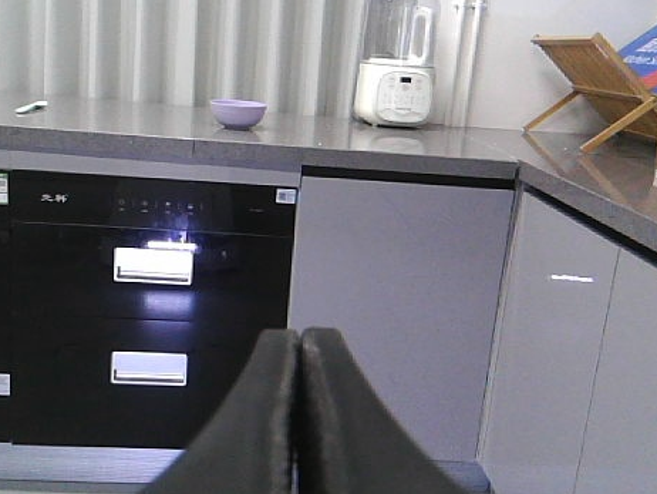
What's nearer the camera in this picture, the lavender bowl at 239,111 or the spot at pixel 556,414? That's the spot at pixel 556,414.
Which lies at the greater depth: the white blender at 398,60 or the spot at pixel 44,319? Probably the white blender at 398,60.
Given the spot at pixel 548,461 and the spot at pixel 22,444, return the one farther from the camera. The spot at pixel 22,444 is further.
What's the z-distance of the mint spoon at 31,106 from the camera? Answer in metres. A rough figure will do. It's about 1.6 m away.
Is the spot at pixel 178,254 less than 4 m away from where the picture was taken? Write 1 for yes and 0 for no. 1
